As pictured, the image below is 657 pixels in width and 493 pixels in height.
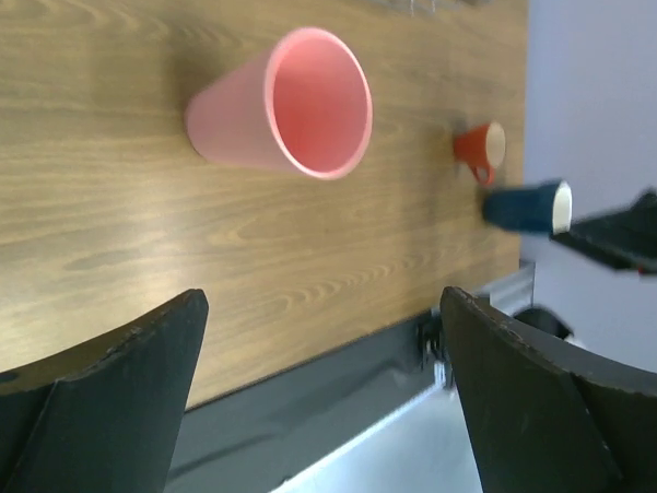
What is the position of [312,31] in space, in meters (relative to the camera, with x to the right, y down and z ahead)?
(-0.009, -0.124, 0.243)

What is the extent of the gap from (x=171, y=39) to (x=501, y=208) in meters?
0.53

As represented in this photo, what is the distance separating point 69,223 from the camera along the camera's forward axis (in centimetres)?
28.2

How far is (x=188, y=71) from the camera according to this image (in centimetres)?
32.9

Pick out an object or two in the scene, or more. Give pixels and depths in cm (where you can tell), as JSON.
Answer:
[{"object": "dark blue mug", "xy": [526, 207], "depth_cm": 63.4}, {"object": "pink tumbler", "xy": [280, 105]}, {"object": "small glossy orange cup", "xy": [479, 149], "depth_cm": 57.9}]

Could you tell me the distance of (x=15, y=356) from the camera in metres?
0.27

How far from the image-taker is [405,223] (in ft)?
1.79

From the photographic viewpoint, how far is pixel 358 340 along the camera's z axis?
0.50 metres

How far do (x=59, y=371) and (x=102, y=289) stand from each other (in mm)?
250

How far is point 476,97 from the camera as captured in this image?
645 millimetres

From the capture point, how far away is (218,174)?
1.169ft

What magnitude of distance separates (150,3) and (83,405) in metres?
0.32

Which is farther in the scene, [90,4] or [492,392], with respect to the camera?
[90,4]

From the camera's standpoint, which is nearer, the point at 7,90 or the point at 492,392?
the point at 492,392

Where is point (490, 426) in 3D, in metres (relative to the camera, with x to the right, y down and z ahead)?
(0.040, 0.045, 0.105)

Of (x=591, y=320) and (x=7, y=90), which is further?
(x=591, y=320)

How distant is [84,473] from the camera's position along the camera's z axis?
76 mm

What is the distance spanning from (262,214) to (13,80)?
20.2cm
